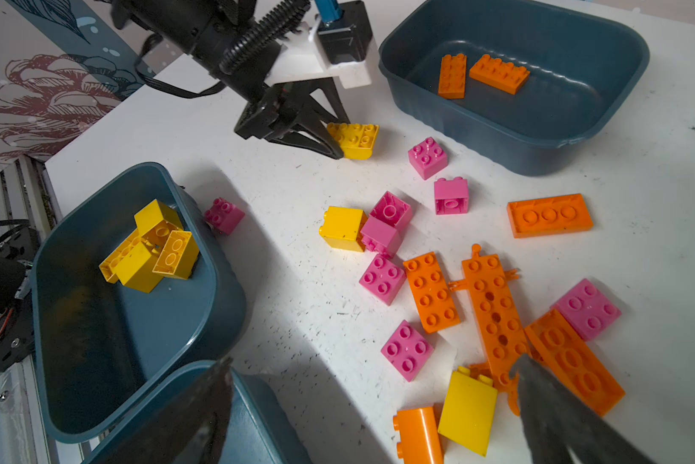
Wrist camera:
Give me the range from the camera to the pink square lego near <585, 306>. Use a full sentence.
Seen from the camera, the pink square lego near <585, 306> lies at a depth of 8.7 in.
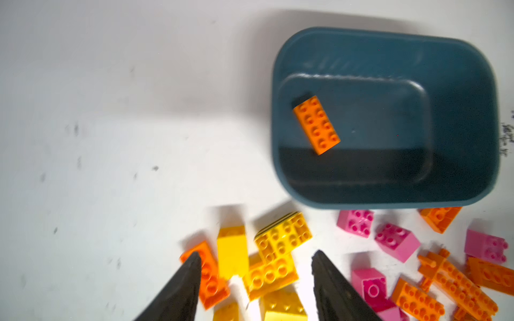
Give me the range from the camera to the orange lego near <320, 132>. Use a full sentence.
Seen from the camera, the orange lego near <320, 132> lies at a depth of 8.8 in.
